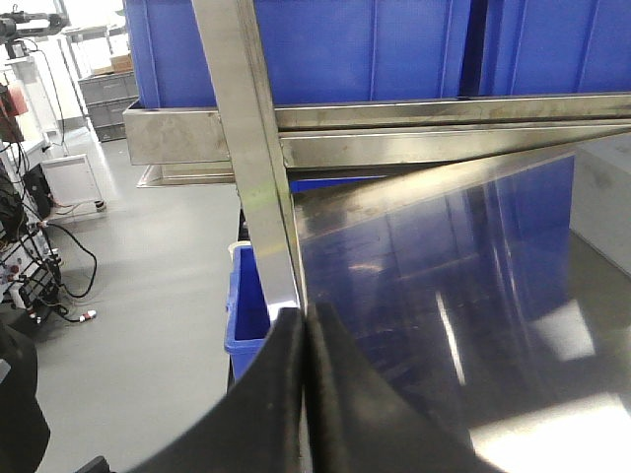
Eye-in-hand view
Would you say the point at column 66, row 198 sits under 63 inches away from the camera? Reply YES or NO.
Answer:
NO.
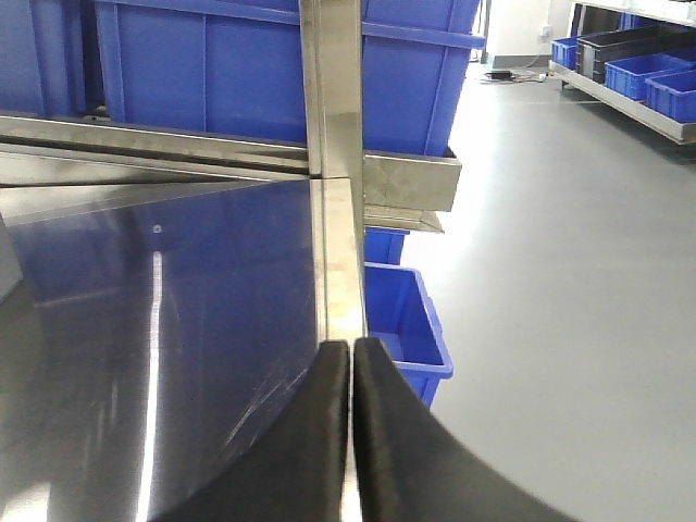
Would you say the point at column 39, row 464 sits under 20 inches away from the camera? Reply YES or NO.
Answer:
YES.
